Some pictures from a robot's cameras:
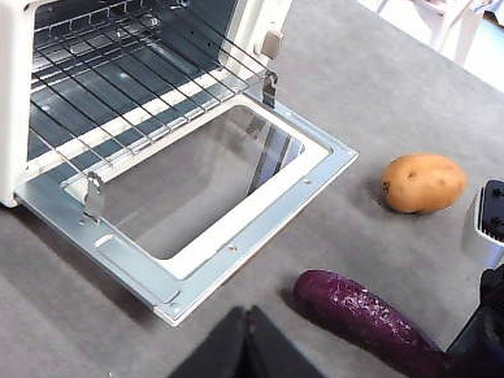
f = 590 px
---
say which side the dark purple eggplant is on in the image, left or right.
Right

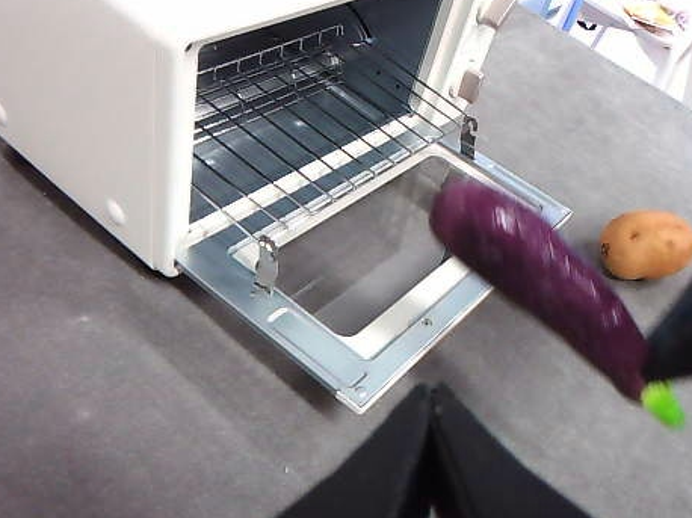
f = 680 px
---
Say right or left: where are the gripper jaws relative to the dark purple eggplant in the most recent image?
Left

